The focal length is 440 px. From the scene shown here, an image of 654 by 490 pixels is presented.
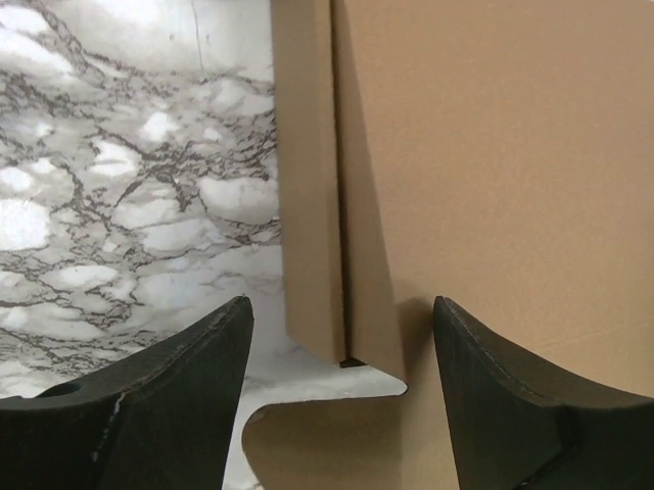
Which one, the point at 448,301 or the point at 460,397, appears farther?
the point at 448,301

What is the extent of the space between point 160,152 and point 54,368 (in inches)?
4.00

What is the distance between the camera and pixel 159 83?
20.5 cm

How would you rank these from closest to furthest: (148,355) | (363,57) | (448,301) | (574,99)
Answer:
(148,355) → (448,301) → (363,57) → (574,99)

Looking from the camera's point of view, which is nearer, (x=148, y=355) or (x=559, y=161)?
(x=148, y=355)

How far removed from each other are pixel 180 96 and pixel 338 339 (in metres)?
0.13

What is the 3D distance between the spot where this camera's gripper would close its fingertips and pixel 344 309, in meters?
0.03

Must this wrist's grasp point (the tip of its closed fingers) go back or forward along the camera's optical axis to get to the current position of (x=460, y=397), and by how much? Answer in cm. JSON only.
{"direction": "back", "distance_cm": 4.2}

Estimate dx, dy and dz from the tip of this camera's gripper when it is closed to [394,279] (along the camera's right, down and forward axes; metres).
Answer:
(0.019, -0.008, 0.007)

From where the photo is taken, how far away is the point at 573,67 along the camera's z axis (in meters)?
0.21

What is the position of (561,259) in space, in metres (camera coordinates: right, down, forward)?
(0.106, 0.007, 0.191)

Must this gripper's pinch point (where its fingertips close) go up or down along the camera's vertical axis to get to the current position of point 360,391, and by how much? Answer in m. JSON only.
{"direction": "down", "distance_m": 0.062}

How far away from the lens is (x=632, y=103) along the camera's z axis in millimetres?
228

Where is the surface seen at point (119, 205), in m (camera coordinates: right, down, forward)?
(-0.090, -0.017, 0.200)

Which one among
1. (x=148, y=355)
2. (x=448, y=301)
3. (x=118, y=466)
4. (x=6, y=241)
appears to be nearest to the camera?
(x=118, y=466)

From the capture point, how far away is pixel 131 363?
9.2 centimetres

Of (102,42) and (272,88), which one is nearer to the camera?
(102,42)

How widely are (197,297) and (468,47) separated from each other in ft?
0.54

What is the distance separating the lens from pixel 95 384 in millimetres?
80

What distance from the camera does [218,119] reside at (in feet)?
0.71

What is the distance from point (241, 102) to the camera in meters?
0.22

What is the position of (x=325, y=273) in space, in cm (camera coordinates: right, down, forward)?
(0.0, 1.1, 17.6)

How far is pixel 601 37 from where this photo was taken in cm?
22.3

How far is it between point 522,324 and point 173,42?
198mm

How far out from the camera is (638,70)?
0.23 meters

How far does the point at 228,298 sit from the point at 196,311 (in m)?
0.02

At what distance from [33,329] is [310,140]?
0.14m
